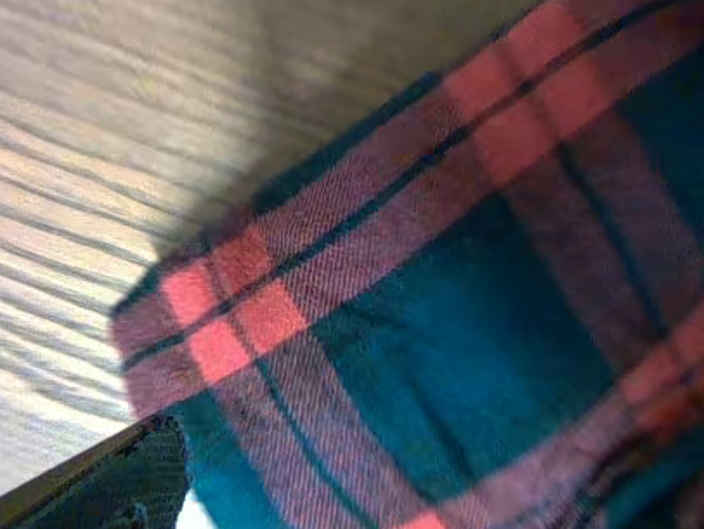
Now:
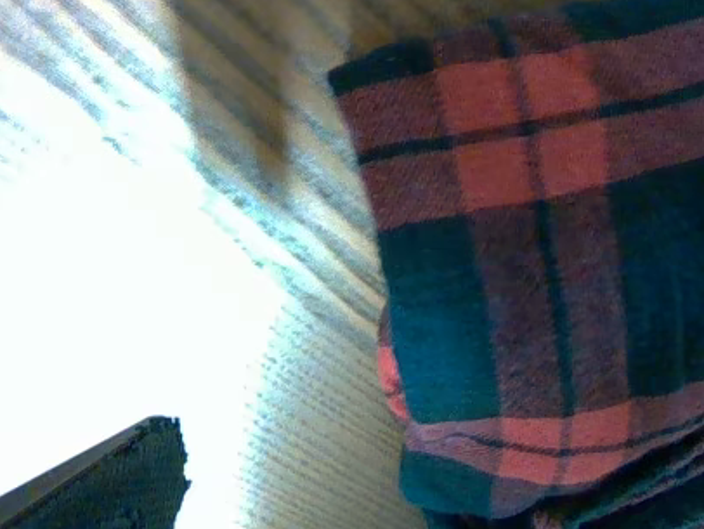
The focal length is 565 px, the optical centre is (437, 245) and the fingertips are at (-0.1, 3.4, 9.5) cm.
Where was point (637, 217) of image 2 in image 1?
[346, 346]
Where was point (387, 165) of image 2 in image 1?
[136, 371]
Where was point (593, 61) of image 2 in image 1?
[262, 233]
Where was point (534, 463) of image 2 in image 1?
out of view
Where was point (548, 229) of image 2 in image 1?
[272, 380]
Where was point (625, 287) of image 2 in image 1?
[358, 409]
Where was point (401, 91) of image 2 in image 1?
[142, 308]
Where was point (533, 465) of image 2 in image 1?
out of view
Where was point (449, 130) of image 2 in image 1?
[180, 327]
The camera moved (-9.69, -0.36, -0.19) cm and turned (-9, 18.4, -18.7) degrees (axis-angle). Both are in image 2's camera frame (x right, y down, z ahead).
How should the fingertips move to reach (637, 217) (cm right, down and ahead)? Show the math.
Match in image 1: (346, 346)
Lens distortion: small
Without the rotation = (346, 346) rotated by (9, -18.4, 18.7) degrees = (131, 194)
Disparity in x = 131 − 637 = -506 px
Pixels from centre = 131 − 437 = -306 px
Depth = (focal length × move right − pixels from centre × move ahead) / disparity = (565 × (-9.69) − (-306) × (-0.19)) / (-506) = (-5474.85 − 58.14) / (-506) = -5532.99 / (-506) = 10.9 cm
Right of the camera = (x − centre x) × depth / focal length = (637 − 437) × 10.9 / 565 = 3.9 cm
Down from the camera = (y − centre y) × depth / focal length = (217 − 245) × 10.9 / 565 = -0.5 cm
From the fingertips = (right, down, depth) − fingertips = (3.9, -0.5, 10.9) − (-0.1, 3.4, 9.5) = (4.0, -3.9, 1.4) cm
Between the fingers? no
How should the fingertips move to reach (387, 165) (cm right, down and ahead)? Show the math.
Match in image 1: (136, 371)
Lens distortion: small
Without the rotation = (136, 371) rotated by (9, -18.4, 18.7) degrees = (-168, 138)
Disparity in x = -168 − 387 = -555 px
Pixels from centre = -168 − 437 = -605 px
Depth = (focal length × move right − pixels from centre × move ahead) / disparity = (565 × (-9.69) − (-605) × (-0.19)) / (-555) = (-5474.85 − 114.95) / (-555) = -5589.8 / (-555) = 10.1 cm
Right of the camera = (x − centre x) × depth / focal length = (387 − 437) × 10.1 / 565 = -0.9 cm
Down from the camera = (y − centre y) × depth / focal length = (165 − 245) × 10.1 / 565 = -1.4 cm
From the fingertips = (right, down, depth) − fingertips = (-0.9, -1.4, 10.1) − (-0.1, 3.4, 9.5) = (-0.8, -4.8, 0.6) cm
Between the fingers? no
